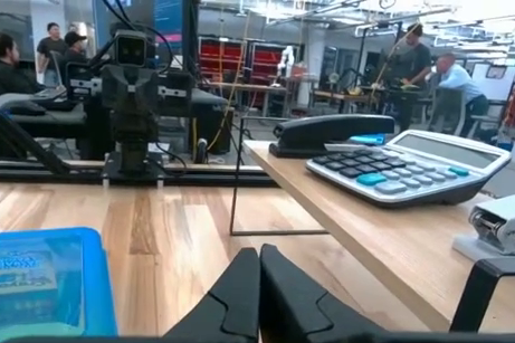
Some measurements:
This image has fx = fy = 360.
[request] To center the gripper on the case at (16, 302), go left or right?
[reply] Left!
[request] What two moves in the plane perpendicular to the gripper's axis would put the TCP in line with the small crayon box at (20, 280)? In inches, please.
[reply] Move 7.6 inches left and 5.0 inches down.
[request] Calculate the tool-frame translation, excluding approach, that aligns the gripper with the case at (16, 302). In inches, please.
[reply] It's 7.3 inches left and 5.2 inches down in the gripper's frame.
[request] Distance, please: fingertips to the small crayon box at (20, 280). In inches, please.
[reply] That's about 11.7 inches.
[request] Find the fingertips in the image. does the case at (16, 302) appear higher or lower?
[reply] In the image, the case at (16, 302) appears lower than the fingertips.
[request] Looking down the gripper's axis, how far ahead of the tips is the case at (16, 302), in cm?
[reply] 16.2 centimetres along the approach axis.
